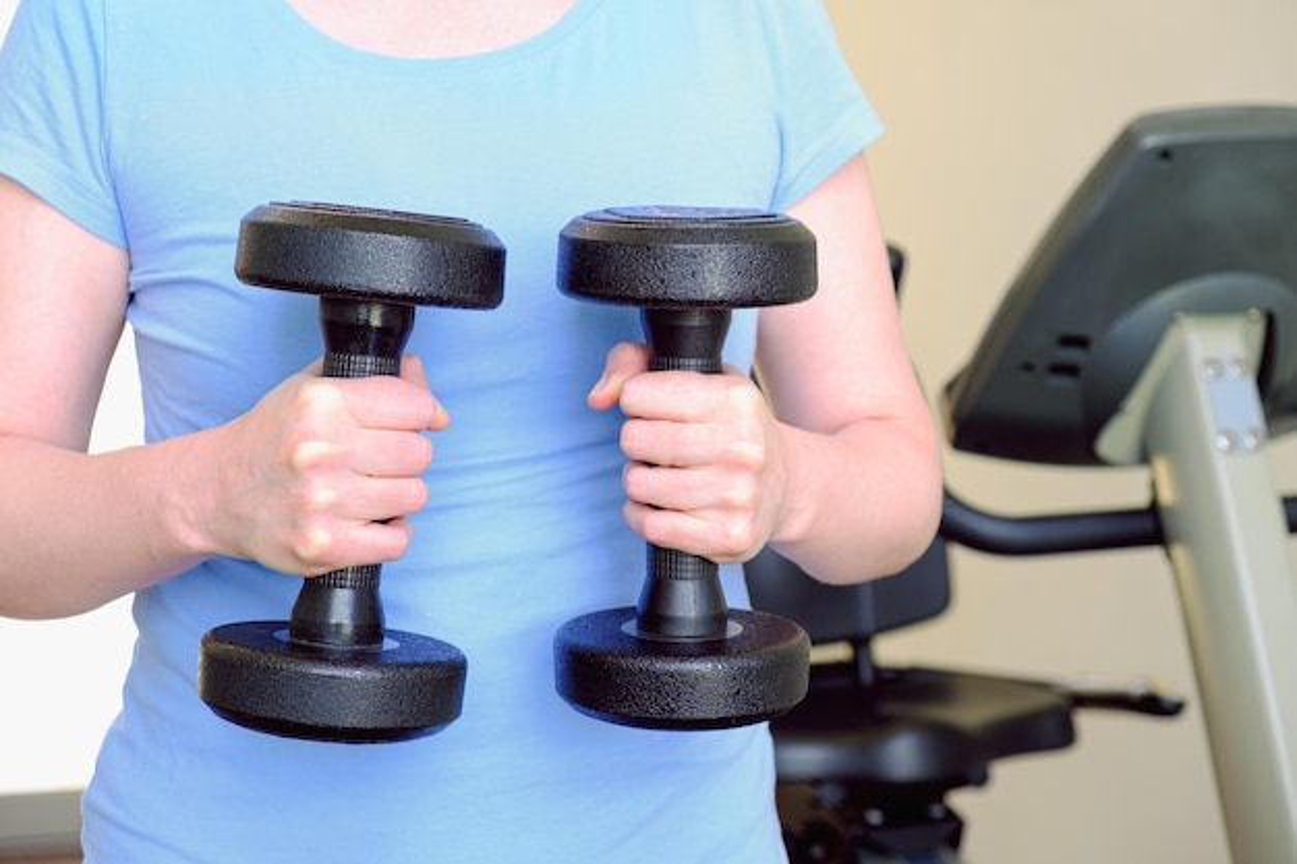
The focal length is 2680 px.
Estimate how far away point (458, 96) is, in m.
1.147
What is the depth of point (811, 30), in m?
1.224
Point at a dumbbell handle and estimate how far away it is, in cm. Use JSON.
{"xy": [351, 587], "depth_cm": 106.2}
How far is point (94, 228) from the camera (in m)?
1.143
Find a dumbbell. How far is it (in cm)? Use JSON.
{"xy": [344, 606], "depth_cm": 106.1}
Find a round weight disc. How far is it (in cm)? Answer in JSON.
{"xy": [371, 255], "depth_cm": 101.6}
